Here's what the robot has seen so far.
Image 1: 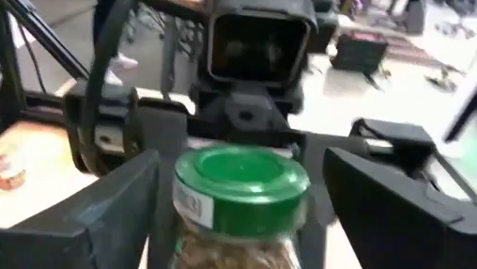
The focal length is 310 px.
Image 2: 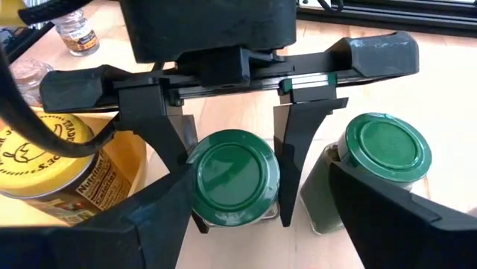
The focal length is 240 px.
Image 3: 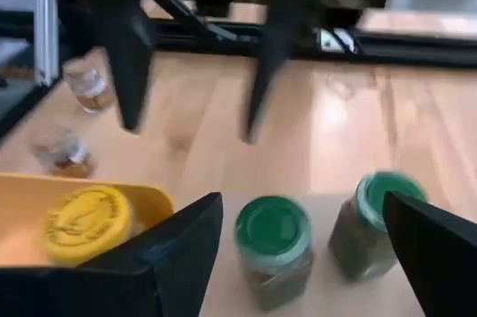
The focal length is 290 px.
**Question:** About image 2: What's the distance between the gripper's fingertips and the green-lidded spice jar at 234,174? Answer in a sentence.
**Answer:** The gap is 16 mm.

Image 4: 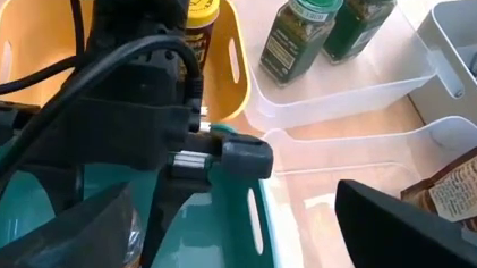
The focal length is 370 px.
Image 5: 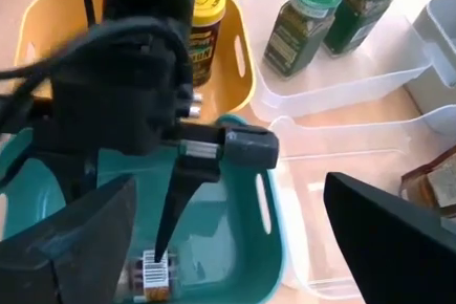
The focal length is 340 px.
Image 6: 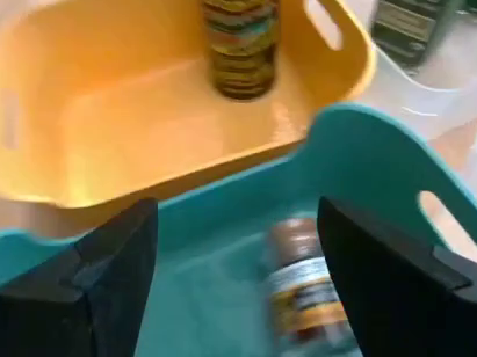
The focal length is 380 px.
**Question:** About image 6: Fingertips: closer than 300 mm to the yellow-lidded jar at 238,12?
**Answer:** Yes

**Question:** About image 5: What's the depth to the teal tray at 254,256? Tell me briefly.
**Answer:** 293 mm from the camera.

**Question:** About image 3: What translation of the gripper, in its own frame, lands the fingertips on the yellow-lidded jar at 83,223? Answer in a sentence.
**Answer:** You'd move 124 mm left, 42 mm down and 50 mm forward.

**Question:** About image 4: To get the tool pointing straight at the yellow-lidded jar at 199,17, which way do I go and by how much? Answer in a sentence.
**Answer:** Move 12 mm left and 39 mm up.

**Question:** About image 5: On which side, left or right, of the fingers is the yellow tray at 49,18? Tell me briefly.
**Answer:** Easy: left.

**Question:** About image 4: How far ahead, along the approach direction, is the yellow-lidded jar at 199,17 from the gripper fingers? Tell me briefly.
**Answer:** Estimated 210 mm.

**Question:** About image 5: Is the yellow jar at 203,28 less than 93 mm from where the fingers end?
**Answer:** No

